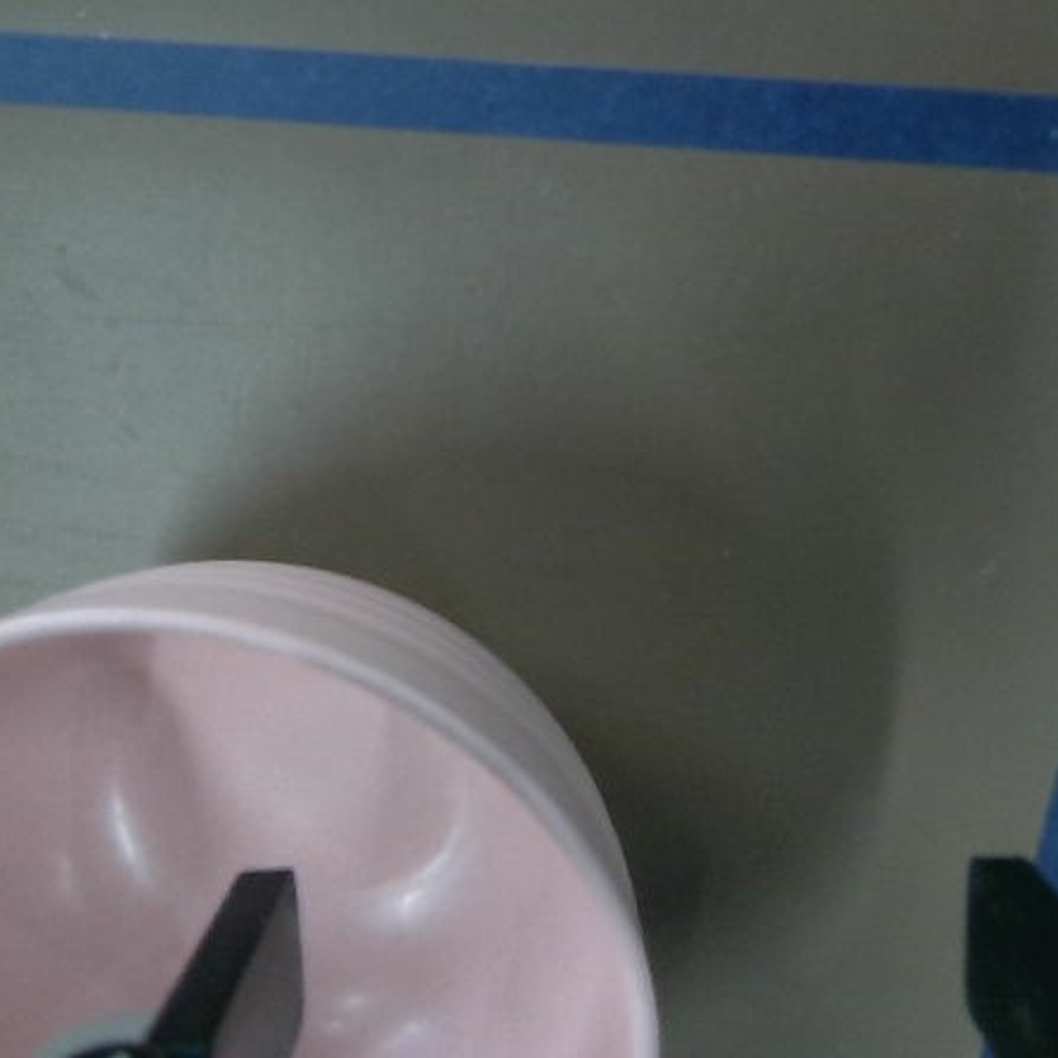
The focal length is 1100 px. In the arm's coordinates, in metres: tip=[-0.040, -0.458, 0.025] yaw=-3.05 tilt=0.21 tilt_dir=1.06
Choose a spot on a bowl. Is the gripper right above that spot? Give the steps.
Bowl: at (136, 798)
Where the gripper would land: (626, 889)
Gap right in the picture ≈ -0.090 m
Gap up in the picture ≈ -0.006 m (measured in the arm's xy plane; from this camera angle, the point appears above the landing spot)
Picture right, in the arm's axes = (cos(yaw), sin(yaw)) = (cos(-3.05), sin(-3.05)) = (-0.996, -0.091)
Picture up, in the arm's axes = (-sin(yaw), cos(yaw)) = (0.091, -0.996)
Move = gap right × picture right + gap up × picture up = -0.090 × (-0.996, -0.091) + (-0.006) × (0.091, -0.996) = (0.089, 0.014) m
Target = tip + move = (-0.040, -0.458) + (0.089, 0.014) = (0.049, -0.444) m
Distance to move = √(0.089² + 0.014²) = 0.090 m
Lined up (within 0.02 m)? 0.090 ≥ 0.02, so no
